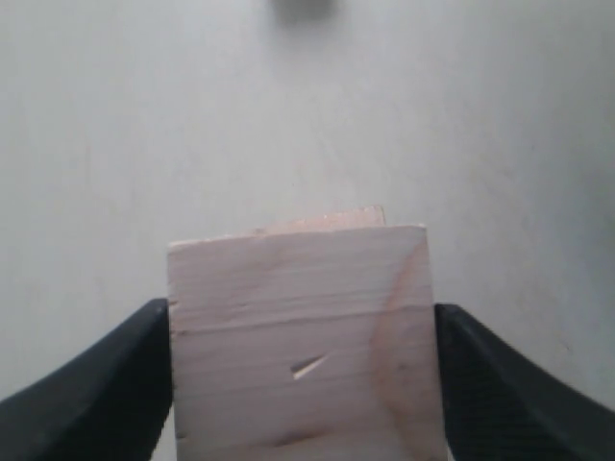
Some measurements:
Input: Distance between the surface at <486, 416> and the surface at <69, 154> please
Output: 29.3 cm
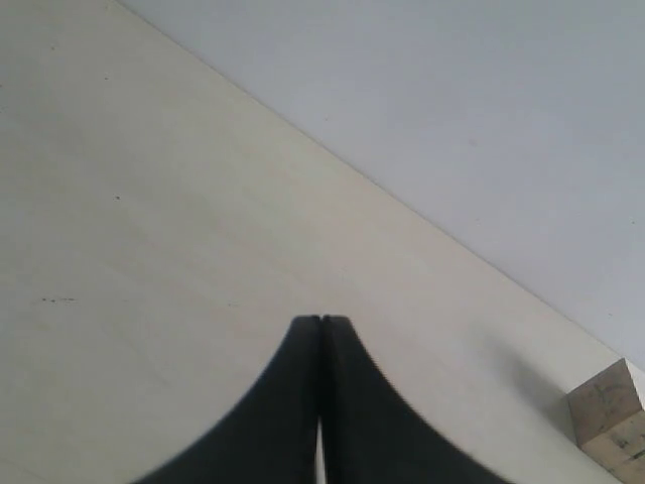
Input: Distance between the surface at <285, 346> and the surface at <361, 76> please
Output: 57.4 cm
